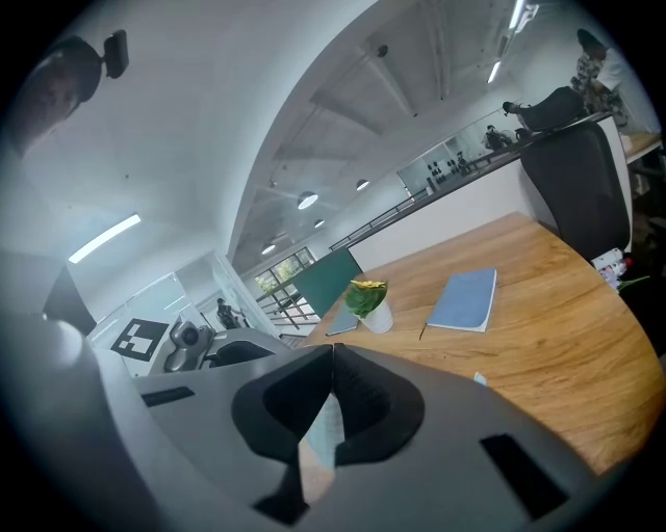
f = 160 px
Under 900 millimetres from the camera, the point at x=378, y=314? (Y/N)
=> Y
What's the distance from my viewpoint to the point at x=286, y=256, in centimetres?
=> 501.1
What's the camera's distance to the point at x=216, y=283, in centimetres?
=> 318.9
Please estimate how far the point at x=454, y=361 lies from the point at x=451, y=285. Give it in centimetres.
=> 25.3
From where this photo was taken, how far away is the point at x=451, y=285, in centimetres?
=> 41.5
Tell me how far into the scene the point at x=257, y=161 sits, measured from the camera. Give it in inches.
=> 50.1
